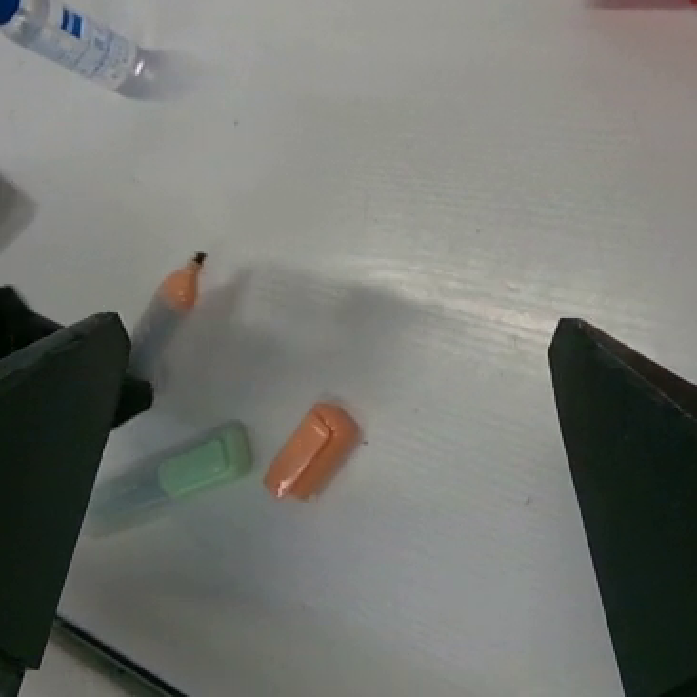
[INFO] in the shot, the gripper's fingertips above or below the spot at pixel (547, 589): Above
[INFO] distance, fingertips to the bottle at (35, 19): 0.320 m
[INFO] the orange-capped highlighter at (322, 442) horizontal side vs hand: Left
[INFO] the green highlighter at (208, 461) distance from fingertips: 0.229 m
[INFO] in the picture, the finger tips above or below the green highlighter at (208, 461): Above
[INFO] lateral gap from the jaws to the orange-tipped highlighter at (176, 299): Left 0.095 m
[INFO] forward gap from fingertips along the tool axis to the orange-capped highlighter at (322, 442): 0.060 m
